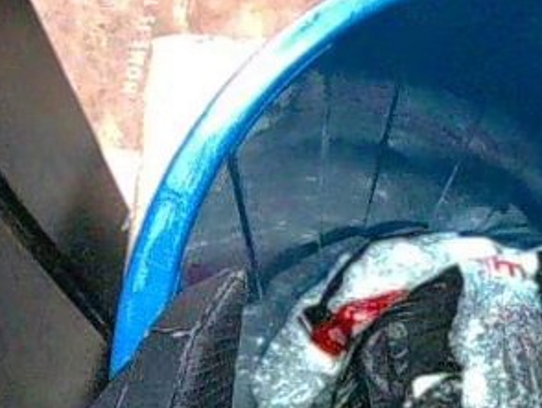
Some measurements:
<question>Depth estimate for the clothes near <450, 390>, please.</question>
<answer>Roughly 379 millimetres from the viewpoint.</answer>
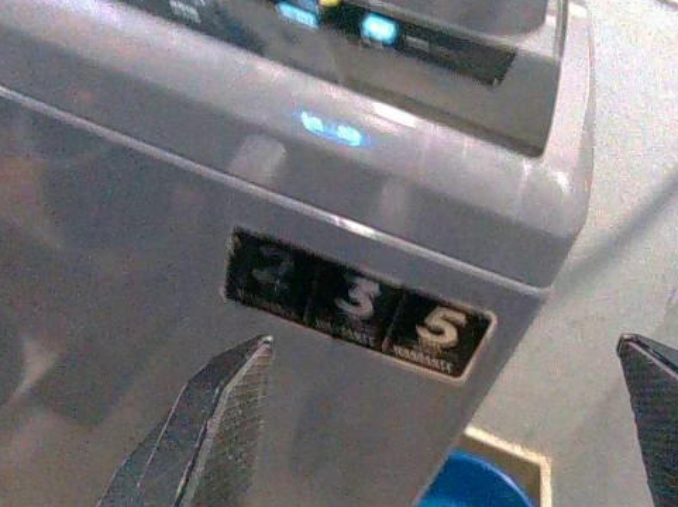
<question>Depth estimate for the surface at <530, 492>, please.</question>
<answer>Roughly 982 millimetres from the viewpoint.</answer>
